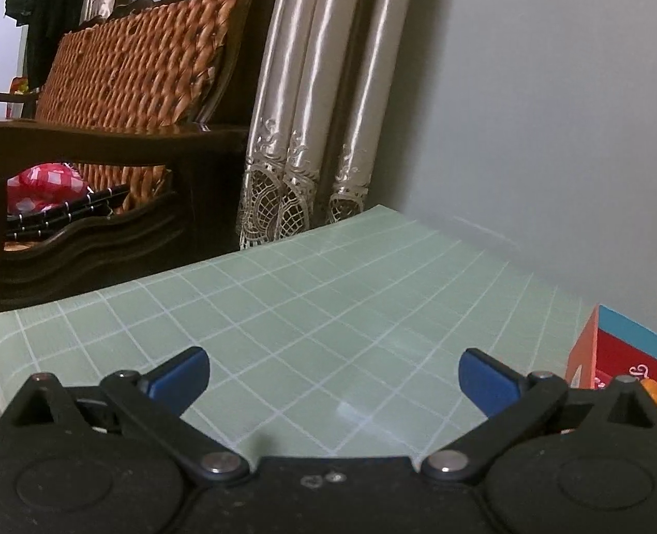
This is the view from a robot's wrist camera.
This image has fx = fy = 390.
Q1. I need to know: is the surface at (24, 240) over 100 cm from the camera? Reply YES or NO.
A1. NO.

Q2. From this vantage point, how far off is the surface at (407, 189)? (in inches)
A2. The surface at (407, 189) appears at a camera distance of 24.2 in.

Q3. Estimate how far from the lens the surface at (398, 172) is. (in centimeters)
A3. The surface at (398, 172) has a depth from the camera of 61.6 cm.

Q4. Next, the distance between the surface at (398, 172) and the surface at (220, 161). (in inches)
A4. The 3D distance between the surface at (398, 172) and the surface at (220, 161) comes to 11.8 in.

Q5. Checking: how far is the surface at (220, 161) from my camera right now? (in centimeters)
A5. Relative to the camera, the surface at (220, 161) sits at a depth of 61.9 cm.

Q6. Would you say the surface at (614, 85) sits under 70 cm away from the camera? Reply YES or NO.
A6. YES.

